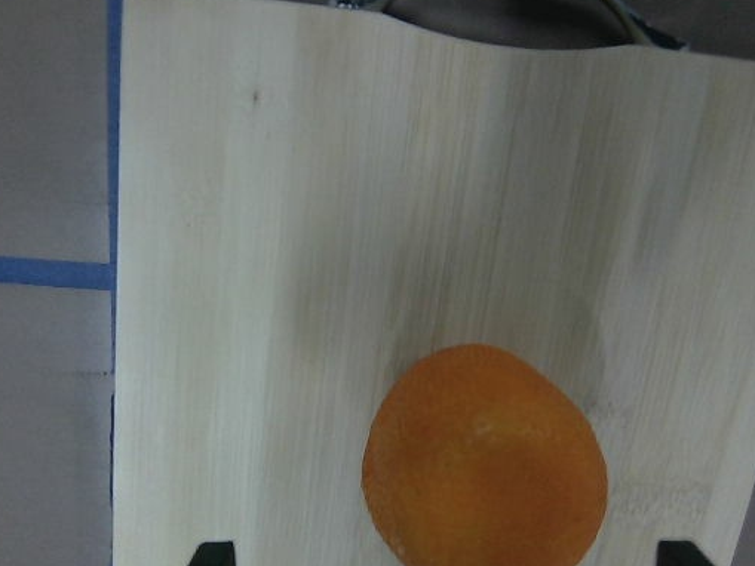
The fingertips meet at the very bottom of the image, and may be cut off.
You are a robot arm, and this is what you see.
<question>Find the left/right offset of the cutting board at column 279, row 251 relative to the tips of the gripper.</question>
<answer>That's 0.050 metres to the left.</answer>
<question>Find the left/right offset of the orange relative to the tips of the gripper.</question>
<answer>That's 0.013 metres to the right.</answer>
<question>Would the hand remain short of the orange following a 0.04 metres forward move along its axis?</question>
<answer>no</answer>
<question>Would moving the gripper 0.05 metres in its pointing direction leave it still before the cutting board?</question>
<answer>yes</answer>
